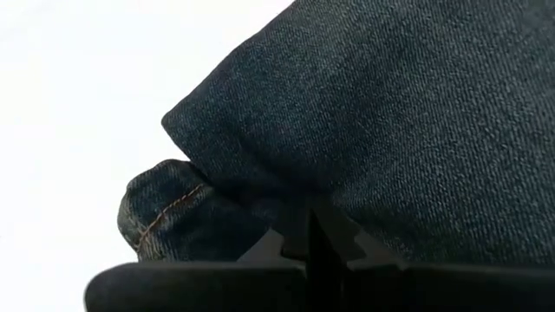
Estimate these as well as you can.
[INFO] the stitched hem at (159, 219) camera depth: 10.4cm.
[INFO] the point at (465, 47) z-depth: 10.5cm.
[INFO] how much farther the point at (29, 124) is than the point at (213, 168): 2.2cm.
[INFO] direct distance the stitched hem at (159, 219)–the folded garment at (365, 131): 8.4cm.
